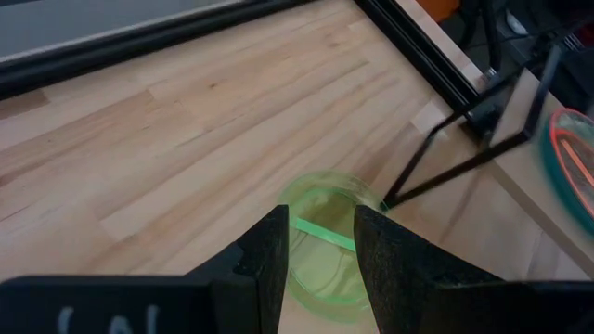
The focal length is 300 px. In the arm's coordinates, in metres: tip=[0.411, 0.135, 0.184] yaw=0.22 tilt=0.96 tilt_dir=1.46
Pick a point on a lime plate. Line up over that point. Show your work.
Lime plate: at (325, 255)
Spot straight below the gripper: (219, 295)
Gap right in the picture ≈ 0.103 m
Gap up in the picture ≈ 0.046 m
Picture right, in the arm's axes = (cos(yaw), sin(yaw)) = (cos(0.22), sin(0.22)) = (0.976, 0.218)
Picture up, in the arm's axes = (-sin(yaw), cos(yaw)) = (-0.218, 0.976)
Move = gap right × picture right + gap up × picture up = 0.103 × (0.976, 0.218) + 0.046 × (-0.218, 0.976) = (0.090, 0.067) m
Goal = tip + move = (0.411, 0.135) + (0.090, 0.067) = (0.501, 0.202) m
Length of the move = √(0.090² + 0.067²) = 0.112 m
Lined up before the move (within 0.02 m)? 0.112 ≥ 0.02, so no
